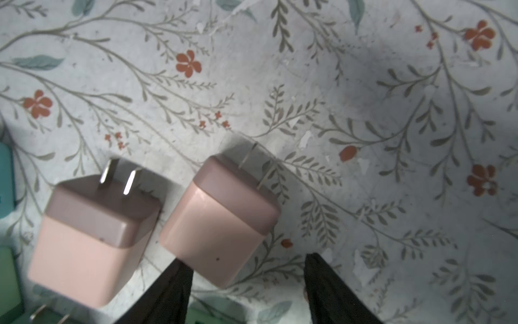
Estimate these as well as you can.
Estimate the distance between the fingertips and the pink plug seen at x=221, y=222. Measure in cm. 3.2
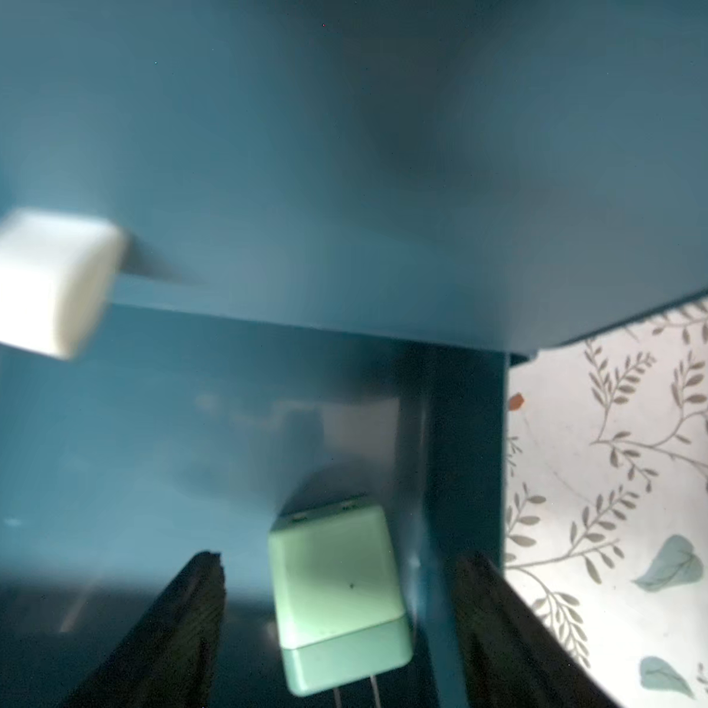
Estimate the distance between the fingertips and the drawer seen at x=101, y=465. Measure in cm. 10.9
